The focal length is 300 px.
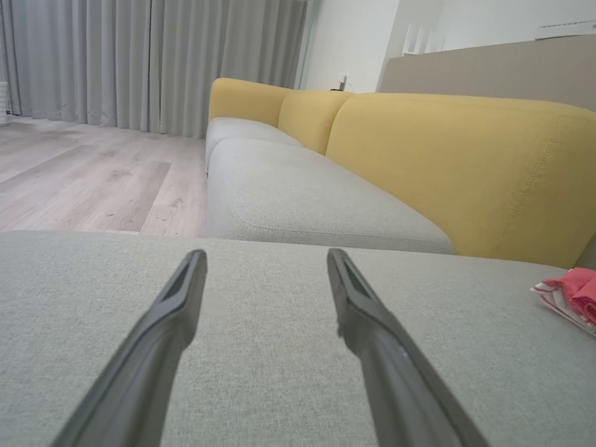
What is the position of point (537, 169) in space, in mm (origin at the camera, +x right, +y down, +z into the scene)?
(501, -112, 678)

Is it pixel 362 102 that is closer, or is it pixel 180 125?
pixel 362 102

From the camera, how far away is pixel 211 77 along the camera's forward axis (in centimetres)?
325.2

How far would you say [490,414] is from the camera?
22.7 centimetres

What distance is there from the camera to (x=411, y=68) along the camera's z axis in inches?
62.41

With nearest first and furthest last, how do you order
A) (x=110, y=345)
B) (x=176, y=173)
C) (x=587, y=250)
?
(x=110, y=345) < (x=587, y=250) < (x=176, y=173)

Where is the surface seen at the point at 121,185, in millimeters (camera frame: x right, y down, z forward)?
(-967, -212, 1569)

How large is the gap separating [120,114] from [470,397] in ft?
12.354

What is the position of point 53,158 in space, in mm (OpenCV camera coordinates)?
(-1565, -425, 1771)

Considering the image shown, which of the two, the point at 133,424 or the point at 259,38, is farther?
the point at 259,38

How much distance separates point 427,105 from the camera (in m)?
1.027

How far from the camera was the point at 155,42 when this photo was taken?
9.758 ft

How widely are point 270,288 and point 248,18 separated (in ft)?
11.921

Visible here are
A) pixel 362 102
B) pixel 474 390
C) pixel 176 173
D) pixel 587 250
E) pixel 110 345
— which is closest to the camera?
pixel 110 345

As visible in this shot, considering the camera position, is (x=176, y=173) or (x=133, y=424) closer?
(x=133, y=424)

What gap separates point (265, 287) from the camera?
317 millimetres

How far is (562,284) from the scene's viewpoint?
1.257ft

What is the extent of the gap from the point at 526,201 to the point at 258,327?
698 mm

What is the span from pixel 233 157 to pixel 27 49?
3.217 meters

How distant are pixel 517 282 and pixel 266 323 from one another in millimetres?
412

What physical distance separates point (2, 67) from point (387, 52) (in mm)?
3464

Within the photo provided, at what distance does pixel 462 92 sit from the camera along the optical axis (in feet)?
4.128

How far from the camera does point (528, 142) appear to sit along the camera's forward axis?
0.690 m
